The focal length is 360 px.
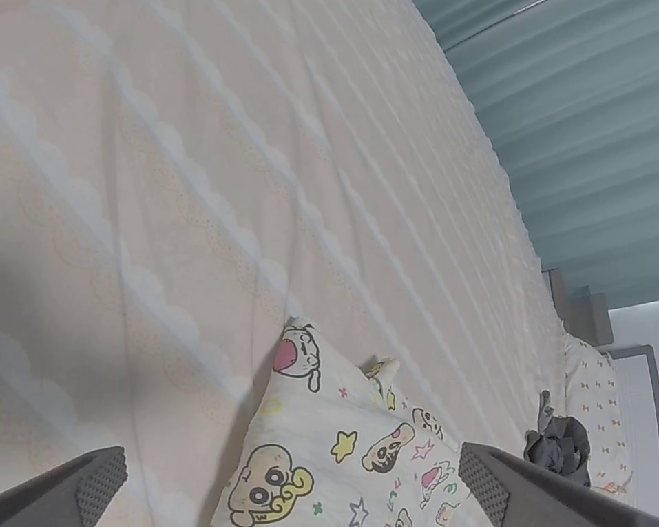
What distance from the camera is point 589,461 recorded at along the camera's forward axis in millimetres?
1109

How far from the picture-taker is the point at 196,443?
17.2 centimetres

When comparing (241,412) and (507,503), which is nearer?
(507,503)

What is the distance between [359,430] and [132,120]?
247 millimetres

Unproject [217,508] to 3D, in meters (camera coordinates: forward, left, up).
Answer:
(0.164, 0.059, -0.135)

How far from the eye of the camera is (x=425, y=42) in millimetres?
905

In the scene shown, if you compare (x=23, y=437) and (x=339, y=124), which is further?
(x=339, y=124)

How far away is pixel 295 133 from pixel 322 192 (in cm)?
5.9

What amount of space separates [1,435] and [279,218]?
0.732ft

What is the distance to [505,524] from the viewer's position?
0.227 ft

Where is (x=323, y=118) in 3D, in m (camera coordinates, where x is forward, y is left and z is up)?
(0.364, 0.004, 0.153)

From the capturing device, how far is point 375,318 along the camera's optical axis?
1.115 feet

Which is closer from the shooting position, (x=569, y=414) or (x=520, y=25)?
(x=520, y=25)

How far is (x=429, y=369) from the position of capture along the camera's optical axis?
403 mm

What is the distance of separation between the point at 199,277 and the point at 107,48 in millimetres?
167

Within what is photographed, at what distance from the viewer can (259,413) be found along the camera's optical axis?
0.645ft

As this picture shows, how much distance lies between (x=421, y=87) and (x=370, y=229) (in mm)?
483

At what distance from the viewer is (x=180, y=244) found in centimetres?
20.0

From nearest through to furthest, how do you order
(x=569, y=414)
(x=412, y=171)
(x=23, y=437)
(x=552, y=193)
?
1. (x=23, y=437)
2. (x=412, y=171)
3. (x=569, y=414)
4. (x=552, y=193)

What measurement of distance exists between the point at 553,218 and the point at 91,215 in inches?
73.05

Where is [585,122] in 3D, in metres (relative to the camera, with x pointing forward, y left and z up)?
(1.214, -1.024, 0.559)

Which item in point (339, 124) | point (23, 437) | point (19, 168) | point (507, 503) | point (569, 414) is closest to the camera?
point (507, 503)

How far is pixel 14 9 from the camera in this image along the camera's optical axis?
143mm
